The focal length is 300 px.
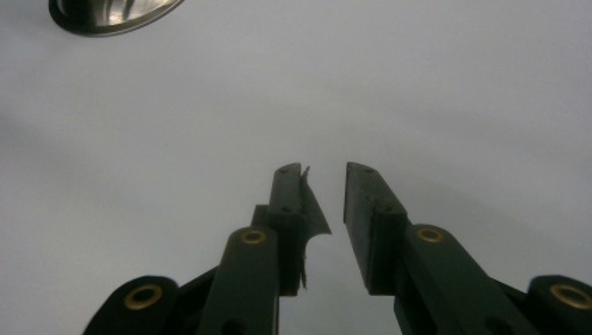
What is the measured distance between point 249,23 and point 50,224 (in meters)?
0.194

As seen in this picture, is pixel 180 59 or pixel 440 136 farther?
pixel 180 59

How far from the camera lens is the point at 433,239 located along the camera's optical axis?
72 mm

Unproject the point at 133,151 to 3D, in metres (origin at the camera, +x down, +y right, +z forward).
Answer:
(-0.011, -0.109, 0.203)

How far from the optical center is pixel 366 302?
0.479 feet

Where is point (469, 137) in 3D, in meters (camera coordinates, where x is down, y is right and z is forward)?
(-0.017, 0.098, 0.170)

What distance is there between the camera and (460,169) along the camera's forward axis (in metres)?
0.164

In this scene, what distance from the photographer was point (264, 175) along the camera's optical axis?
0.594ft

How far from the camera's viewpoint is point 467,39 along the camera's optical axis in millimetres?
195

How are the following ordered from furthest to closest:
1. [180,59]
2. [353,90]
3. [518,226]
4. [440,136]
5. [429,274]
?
[180,59] > [353,90] > [440,136] > [518,226] > [429,274]

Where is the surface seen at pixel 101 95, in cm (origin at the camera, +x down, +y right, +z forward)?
(-5.4, -14.7, 22.8)

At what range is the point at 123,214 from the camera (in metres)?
0.186

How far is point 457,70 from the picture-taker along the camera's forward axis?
0.615 ft

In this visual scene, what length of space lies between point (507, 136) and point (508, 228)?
52mm

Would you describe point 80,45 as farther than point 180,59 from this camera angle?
Yes

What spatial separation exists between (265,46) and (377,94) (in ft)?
0.293

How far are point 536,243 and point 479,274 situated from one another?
116mm

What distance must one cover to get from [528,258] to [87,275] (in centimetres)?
23.3

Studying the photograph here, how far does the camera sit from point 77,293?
0.560 ft

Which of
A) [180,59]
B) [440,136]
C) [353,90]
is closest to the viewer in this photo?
[440,136]

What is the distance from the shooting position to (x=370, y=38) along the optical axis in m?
0.208

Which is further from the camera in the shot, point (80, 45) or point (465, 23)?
point (80, 45)

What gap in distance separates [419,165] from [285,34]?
0.134 meters
